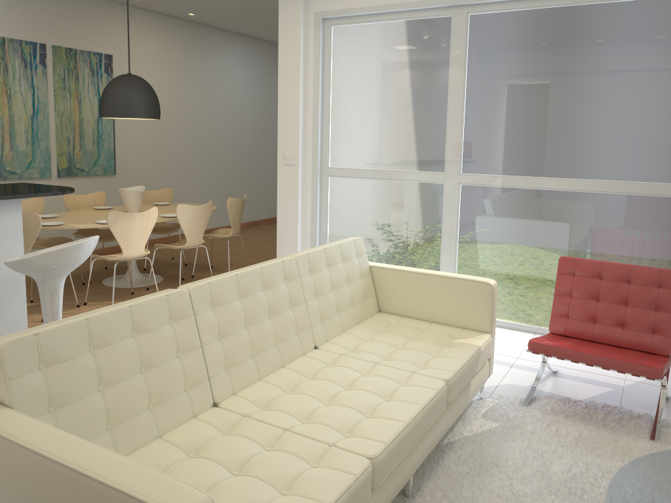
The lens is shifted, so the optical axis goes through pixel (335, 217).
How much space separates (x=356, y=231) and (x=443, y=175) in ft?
3.33

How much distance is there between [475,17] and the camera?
4.73m

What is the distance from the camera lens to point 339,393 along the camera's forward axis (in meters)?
2.54

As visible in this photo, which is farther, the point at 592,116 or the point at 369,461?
the point at 592,116

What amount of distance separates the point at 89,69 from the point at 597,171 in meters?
5.79

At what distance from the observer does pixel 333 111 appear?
547cm

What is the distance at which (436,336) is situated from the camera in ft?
10.8

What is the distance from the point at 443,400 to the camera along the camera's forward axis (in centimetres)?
263

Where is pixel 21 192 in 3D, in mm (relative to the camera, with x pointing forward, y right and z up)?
(3219, -1740, 139)

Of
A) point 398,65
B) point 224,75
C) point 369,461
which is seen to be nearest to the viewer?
point 369,461

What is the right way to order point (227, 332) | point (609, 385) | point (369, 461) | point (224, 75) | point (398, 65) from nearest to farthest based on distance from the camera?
1. point (369, 461)
2. point (227, 332)
3. point (609, 385)
4. point (398, 65)
5. point (224, 75)

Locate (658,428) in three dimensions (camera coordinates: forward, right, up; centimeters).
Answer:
(311, 174, -113)

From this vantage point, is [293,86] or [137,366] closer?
[137,366]

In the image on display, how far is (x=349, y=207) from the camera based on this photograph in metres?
5.50

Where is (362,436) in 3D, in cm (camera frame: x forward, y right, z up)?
(218, 10, -83)

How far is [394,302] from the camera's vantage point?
12.0ft

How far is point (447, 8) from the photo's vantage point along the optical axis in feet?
15.8

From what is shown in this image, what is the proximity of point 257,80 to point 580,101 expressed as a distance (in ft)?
21.3

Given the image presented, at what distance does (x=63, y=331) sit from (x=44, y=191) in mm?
1677

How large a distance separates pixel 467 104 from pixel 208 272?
352 cm

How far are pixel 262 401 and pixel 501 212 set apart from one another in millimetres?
2995

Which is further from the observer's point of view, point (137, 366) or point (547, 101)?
point (547, 101)

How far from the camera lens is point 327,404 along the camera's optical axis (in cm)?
246
